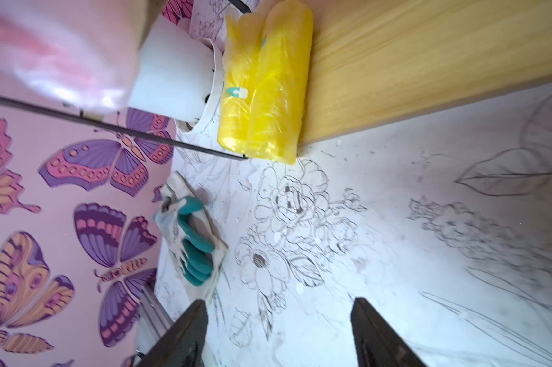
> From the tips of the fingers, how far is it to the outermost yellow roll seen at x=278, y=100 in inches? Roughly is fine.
6in in a straight line.
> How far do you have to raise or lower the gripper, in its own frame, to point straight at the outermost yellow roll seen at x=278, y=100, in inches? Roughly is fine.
It's 3in up in the gripper's frame.
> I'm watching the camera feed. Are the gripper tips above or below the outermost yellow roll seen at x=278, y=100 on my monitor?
The gripper tips appear below the outermost yellow roll seen at x=278, y=100 in the photo.
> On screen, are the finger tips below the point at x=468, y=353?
No.
